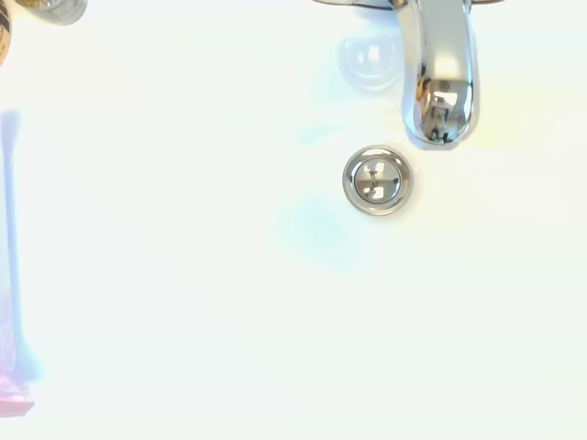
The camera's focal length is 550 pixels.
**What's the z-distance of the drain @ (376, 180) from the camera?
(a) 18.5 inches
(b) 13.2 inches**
a

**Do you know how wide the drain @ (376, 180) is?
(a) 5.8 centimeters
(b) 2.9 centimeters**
a

